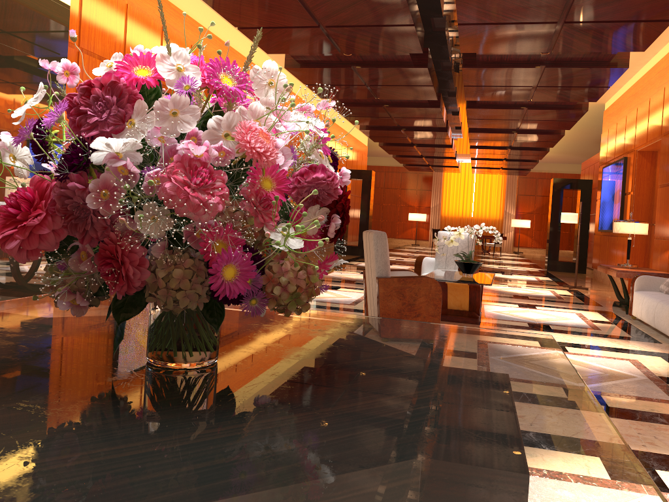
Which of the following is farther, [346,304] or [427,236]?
[427,236]

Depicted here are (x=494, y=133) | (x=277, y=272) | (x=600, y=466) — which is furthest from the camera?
(x=494, y=133)

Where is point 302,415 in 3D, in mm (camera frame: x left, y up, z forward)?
(49, -290, 896)

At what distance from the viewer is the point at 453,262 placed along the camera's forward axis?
8.18 m

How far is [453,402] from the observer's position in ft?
3.30

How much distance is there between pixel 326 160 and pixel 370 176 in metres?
15.6

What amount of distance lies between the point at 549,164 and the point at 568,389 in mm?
27237

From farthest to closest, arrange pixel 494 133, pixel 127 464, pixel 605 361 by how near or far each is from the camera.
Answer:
pixel 494 133
pixel 605 361
pixel 127 464

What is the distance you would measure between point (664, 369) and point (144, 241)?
4854mm

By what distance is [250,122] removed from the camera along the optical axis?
3.19ft

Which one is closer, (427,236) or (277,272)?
(277,272)

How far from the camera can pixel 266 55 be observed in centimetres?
1139

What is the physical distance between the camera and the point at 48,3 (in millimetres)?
5575

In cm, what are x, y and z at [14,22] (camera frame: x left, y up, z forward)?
(287, 184, 519)

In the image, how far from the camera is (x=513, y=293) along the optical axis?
31.5 feet

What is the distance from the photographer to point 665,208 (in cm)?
866

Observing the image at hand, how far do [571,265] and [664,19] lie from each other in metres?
10.4

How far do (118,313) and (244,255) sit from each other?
0.80 ft

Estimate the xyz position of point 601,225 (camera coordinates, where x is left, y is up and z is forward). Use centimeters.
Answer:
(-590, 4, 1281)

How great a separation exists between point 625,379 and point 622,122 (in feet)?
29.1

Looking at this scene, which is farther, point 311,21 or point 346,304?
point 346,304

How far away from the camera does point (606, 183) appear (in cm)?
1257

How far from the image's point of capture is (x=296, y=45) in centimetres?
760
